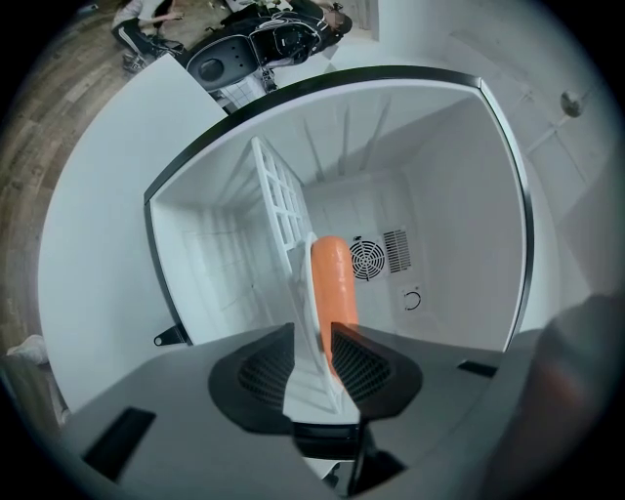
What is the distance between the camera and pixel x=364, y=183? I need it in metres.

0.277 m

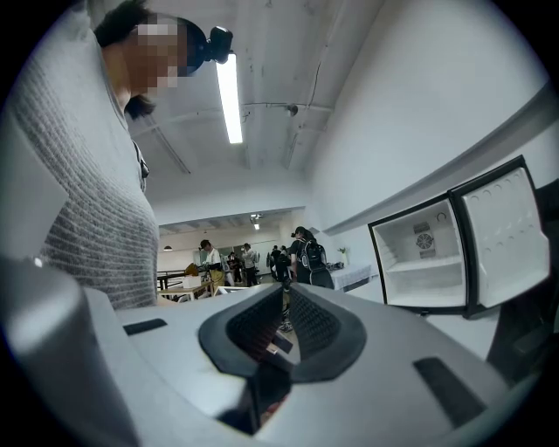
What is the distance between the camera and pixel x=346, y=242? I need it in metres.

2.177 m

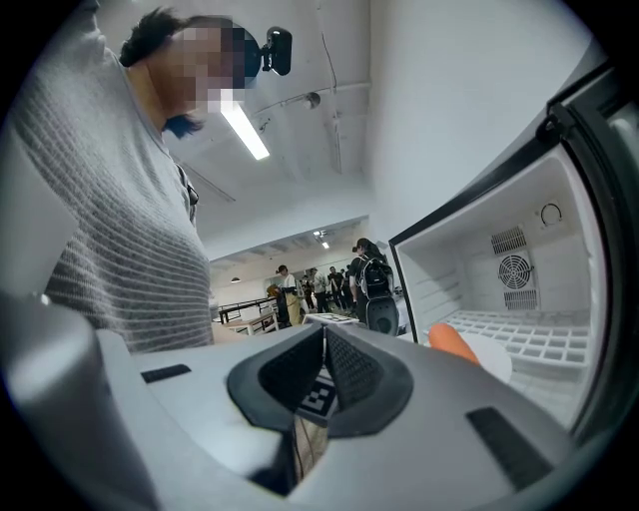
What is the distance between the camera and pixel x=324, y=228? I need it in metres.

2.819 m

